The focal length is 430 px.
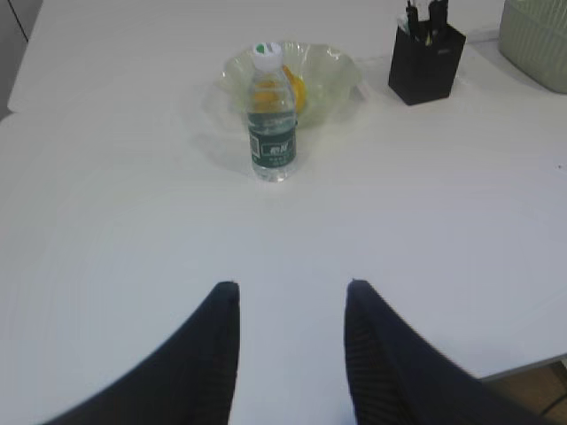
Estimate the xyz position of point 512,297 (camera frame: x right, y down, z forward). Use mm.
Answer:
(228, 99, 439)

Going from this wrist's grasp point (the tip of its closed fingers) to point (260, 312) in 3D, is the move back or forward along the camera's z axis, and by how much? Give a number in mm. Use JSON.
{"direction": "forward", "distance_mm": 314}

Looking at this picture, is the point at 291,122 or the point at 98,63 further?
the point at 98,63

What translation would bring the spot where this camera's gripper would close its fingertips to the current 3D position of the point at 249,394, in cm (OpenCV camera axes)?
(-3.2, 13.9, 26.0)

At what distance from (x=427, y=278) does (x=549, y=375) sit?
132mm

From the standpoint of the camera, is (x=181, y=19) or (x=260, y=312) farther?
(x=181, y=19)

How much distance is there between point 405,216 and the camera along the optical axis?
20.42 inches

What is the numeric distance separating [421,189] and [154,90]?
46.1 centimetres

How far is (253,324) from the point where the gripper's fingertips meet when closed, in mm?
321

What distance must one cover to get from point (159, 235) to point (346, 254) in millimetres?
216

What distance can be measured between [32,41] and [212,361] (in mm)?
983

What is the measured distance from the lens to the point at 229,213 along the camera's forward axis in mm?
530

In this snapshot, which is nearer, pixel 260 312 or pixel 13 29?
pixel 260 312

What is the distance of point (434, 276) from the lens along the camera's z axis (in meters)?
0.459

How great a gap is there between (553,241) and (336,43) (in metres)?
0.521

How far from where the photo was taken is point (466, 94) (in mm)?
696

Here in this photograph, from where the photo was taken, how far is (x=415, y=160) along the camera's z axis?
589 millimetres

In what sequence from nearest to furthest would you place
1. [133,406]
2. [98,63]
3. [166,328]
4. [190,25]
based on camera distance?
[133,406]
[166,328]
[98,63]
[190,25]

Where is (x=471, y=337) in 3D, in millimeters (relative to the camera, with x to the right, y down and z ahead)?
(176, 130, 411)

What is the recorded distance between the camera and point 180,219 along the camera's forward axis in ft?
1.726

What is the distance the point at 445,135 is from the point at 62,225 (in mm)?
520

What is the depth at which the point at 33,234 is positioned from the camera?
1.690 feet

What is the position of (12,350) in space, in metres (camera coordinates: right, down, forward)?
(-0.256, 0.143, 0.415)

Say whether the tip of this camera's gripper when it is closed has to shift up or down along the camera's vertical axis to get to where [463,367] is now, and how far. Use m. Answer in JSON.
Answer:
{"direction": "down", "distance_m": 0.120}

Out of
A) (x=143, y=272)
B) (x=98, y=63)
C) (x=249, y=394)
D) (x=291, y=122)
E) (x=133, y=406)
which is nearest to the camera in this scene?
(x=133, y=406)

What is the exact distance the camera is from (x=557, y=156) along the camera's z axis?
1.925ft

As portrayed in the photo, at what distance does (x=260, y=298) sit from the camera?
1.463ft
